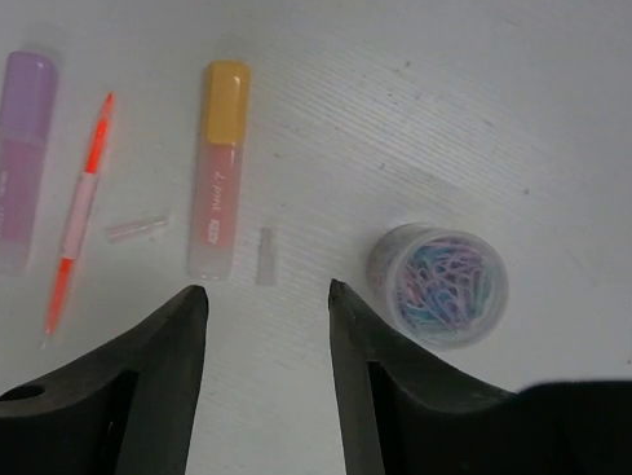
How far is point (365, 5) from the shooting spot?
0.931 ft

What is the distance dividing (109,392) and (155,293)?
220 millimetres

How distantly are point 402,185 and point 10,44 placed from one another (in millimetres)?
230

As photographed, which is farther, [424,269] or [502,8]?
[502,8]

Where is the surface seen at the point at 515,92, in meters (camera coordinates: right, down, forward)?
(0.114, -0.084, 0.299)

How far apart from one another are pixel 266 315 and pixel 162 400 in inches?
7.95

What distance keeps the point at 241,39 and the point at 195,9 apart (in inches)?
1.15

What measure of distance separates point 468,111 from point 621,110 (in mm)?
93

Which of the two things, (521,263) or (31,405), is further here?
(521,263)

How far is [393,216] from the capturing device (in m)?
0.297

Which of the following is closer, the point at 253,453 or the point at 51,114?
the point at 51,114

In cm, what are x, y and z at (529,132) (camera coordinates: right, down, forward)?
(12.4, -6.1, 30.2)

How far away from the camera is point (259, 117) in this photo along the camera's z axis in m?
0.283

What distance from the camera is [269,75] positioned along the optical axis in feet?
0.922

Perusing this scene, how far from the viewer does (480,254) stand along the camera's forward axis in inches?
9.87

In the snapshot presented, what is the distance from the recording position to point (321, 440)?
0.305 metres

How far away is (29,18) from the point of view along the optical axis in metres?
0.263

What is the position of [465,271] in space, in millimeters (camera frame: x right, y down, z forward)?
(72, 16, 252)

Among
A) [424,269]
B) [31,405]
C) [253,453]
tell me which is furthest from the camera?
[253,453]

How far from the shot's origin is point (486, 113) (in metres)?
0.298

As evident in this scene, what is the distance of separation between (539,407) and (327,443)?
0.296 metres

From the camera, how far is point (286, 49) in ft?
0.921

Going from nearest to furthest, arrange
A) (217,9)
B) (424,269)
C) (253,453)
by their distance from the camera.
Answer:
(424,269), (217,9), (253,453)
